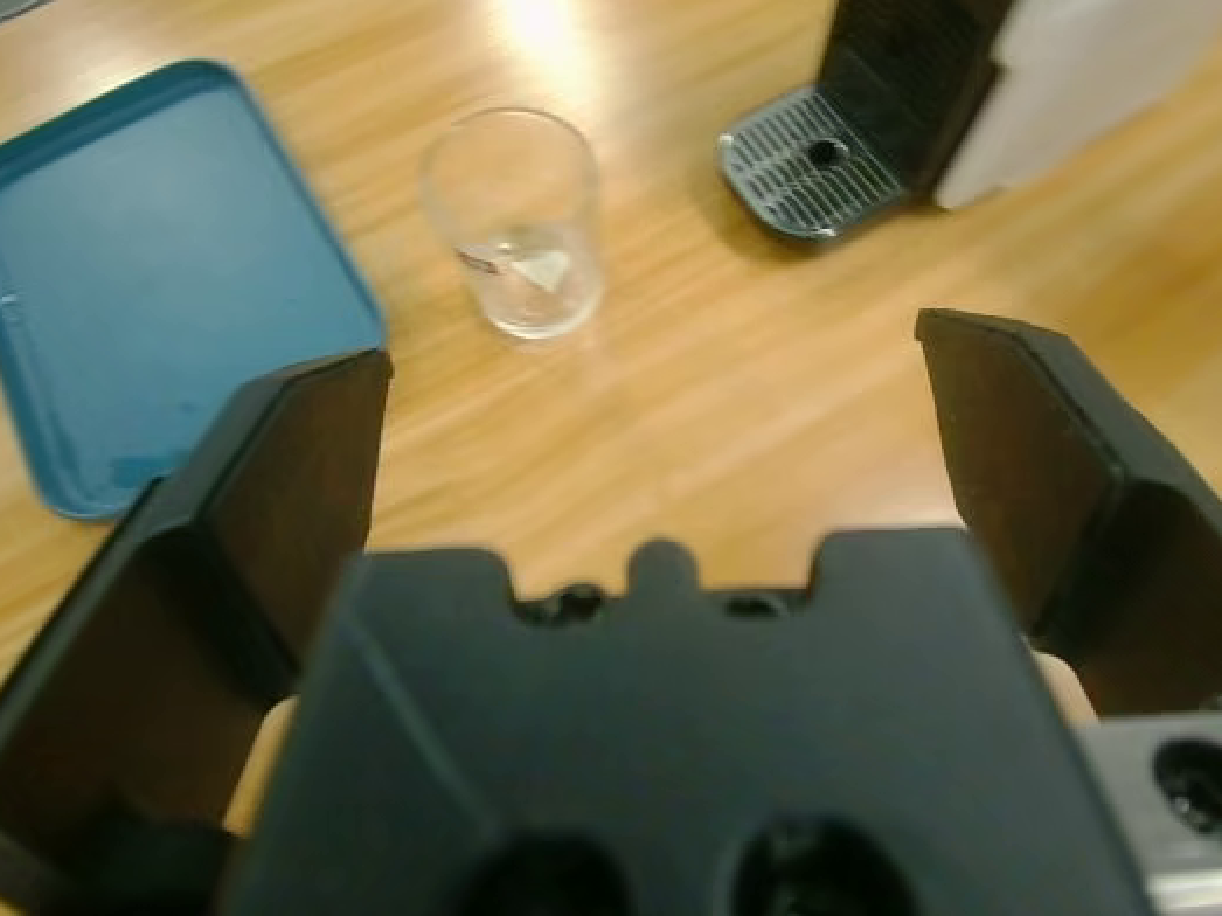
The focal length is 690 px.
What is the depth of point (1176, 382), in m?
0.339
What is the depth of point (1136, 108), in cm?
38.8
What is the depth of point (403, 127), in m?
0.394
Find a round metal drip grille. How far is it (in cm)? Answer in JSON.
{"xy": [795, 162], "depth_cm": 35.6}
